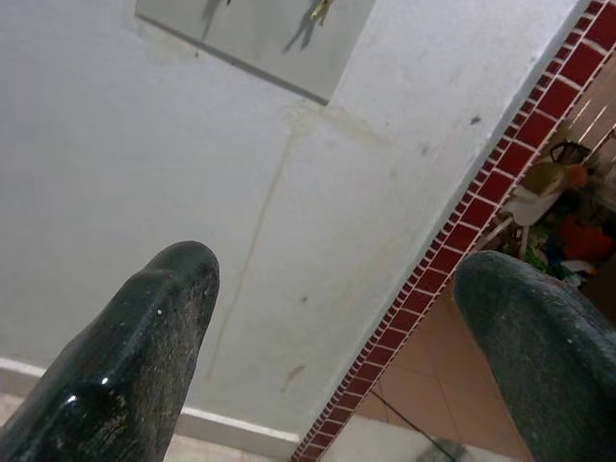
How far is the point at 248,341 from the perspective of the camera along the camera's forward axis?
0.841 m

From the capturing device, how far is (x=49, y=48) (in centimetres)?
56.3

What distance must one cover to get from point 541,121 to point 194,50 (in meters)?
0.520

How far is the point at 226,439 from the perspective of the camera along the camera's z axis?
961mm

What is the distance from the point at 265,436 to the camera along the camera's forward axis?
96.1 cm

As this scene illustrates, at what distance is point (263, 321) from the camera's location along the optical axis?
0.819 meters

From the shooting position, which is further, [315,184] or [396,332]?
[396,332]

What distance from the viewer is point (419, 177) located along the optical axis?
67.1 centimetres

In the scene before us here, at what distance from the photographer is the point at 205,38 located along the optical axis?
556mm

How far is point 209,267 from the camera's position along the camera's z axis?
9.5 centimetres

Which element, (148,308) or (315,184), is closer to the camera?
(148,308)

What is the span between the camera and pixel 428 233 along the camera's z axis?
2.374 feet

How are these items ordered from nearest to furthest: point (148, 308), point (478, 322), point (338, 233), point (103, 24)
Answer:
point (148, 308), point (478, 322), point (103, 24), point (338, 233)

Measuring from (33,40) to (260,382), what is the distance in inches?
29.38

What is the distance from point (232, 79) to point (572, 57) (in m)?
0.480

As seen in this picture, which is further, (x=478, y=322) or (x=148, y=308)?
(x=478, y=322)

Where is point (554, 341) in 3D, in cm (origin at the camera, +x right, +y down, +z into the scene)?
(4.1, 1.9, 6.8)

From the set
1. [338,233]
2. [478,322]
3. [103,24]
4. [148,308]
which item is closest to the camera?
[148,308]

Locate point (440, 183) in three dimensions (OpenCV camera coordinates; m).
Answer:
(0.212, -0.082, 0.676)

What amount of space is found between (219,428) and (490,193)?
0.790 m

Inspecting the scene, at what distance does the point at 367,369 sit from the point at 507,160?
1.641 feet

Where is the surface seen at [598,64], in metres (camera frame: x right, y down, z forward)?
(0.397, -0.236, 0.563)

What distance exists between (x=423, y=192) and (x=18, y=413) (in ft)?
2.215
